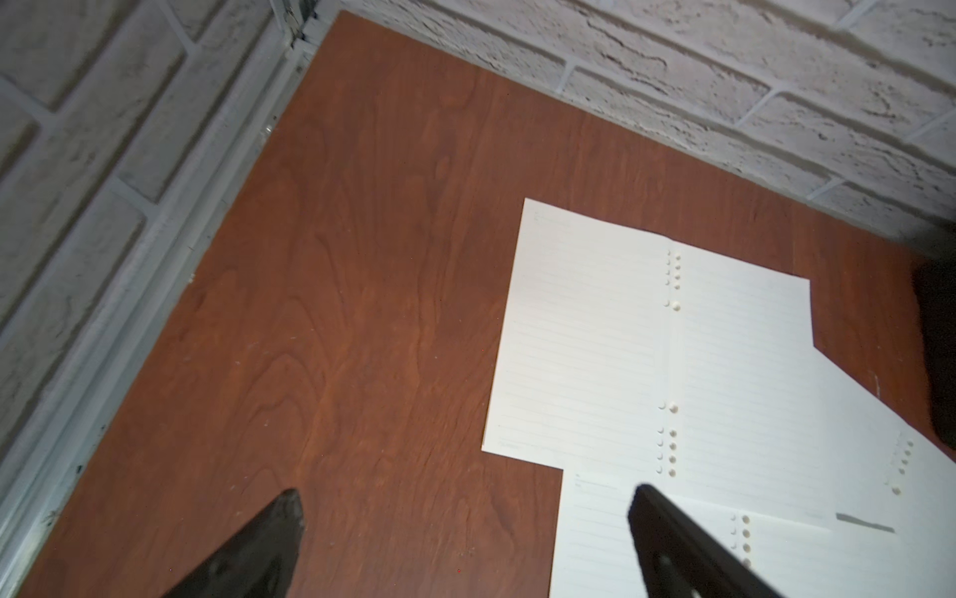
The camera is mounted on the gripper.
Question: For alignment with the notebook near (x=655, y=368), would you move the gripper left or right?
Answer: right

Question: For alignment with the page near (x=579, y=387), would you move the gripper left or right?
Answer: right

Question: How far is it, along the gripper's heading, from the fingertips to the page near (x=579, y=387) (millimeters)?
Answer: 160

Question: remaining gripper advance to the notebook near (x=655, y=368) (millimeters)?
Answer: 177

